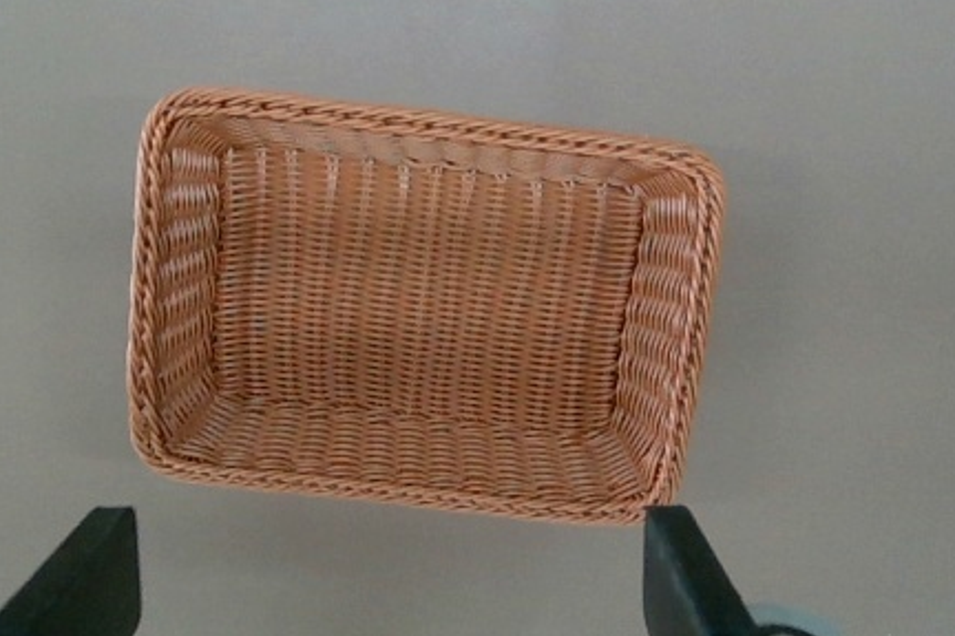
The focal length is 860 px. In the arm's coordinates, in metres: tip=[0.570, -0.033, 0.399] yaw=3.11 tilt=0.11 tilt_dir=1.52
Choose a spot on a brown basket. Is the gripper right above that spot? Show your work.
Brown basket: at (423, 308)
Spot straight below the gripper: (432, 176)
Error right in the image: about -0.008 m
Error up in the image: about -0.088 m
Image right, in the arm's axes = (cos(yaw), sin(yaw)) = (cos(3.11), sin(3.11)) = (-1.000, 0.032)
Image up, in the arm's axes = (-sin(yaw), cos(yaw)) = (-0.032, -1.000)
Move = error right * image right + error up * image up = -0.008 * (-1.000, 0.032) + (-0.088) * (-0.032, -1.000) = (0.011, 0.088) m
New position = tip + move = (0.570, -0.033) + (0.011, 0.088) = (0.581, 0.055) m
Length of the move = sqrt(0.011^2 + 0.088^2) = 0.089 m
Lined up (within 0.02 m)? 0.089 >= 0.02, so no
